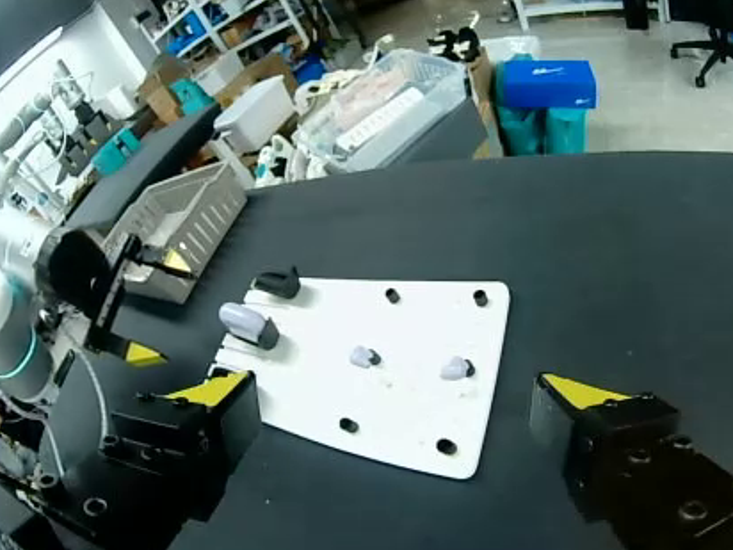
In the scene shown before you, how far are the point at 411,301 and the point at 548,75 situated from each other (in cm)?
113.8

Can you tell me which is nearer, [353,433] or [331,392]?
[353,433]

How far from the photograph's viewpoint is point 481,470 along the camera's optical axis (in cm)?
22.5

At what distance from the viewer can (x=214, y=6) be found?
310.0 cm

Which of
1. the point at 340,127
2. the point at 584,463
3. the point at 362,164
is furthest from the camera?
the point at 340,127

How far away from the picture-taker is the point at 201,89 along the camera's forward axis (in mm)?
2664

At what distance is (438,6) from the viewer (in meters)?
3.484

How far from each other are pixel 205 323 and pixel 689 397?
0.518 metres

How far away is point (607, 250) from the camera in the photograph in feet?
0.889

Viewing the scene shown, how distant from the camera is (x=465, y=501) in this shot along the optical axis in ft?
0.710

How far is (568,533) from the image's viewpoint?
0.560 ft

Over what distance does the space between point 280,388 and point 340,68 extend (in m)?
3.461

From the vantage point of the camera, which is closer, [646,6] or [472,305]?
[472,305]

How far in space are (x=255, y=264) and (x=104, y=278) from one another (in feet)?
0.682

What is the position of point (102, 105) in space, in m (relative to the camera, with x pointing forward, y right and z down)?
(3.472, -3.358, -1.976)

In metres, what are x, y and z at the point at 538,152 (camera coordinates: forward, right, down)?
(1.284, 0.660, -0.468)

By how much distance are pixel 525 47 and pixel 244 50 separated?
3368 mm

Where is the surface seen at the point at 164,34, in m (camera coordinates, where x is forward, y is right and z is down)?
(3.673, -2.761, -3.051)

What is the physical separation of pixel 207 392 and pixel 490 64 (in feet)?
4.821

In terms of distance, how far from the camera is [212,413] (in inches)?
3.08

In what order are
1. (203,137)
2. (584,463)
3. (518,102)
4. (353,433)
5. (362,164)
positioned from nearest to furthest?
(584,463), (353,433), (362,164), (518,102), (203,137)

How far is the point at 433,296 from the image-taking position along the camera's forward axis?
1.052 feet

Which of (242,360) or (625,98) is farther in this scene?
(625,98)
